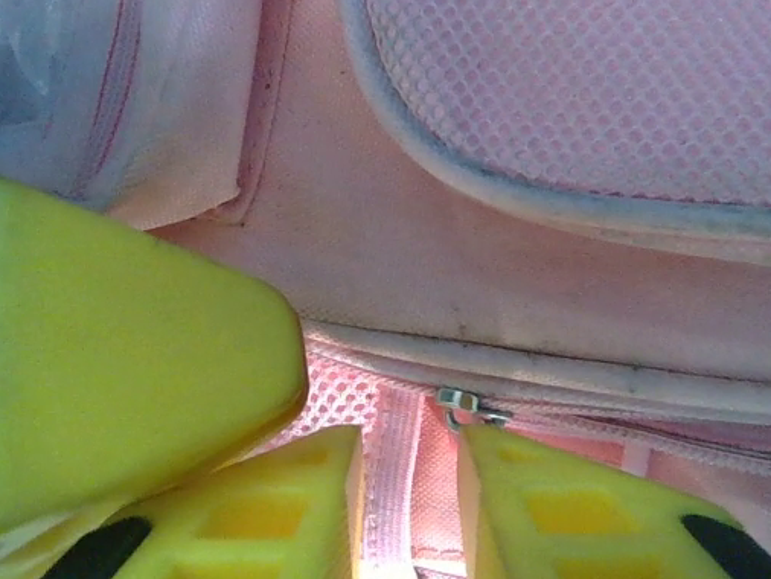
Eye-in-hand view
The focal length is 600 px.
the pink webbing strap at (403, 473) is the destination; in depth from the camera, the smooth yellow block at (79, 351) goes farther
The pink webbing strap at (403, 473) is the target; the vertical direction the smooth yellow block at (79, 351) needs to travel in the image is down.
To reach the pink webbing strap at (403, 473), the smooth yellow block at (79, 351) would have to move horizontally in the image, toward the right.
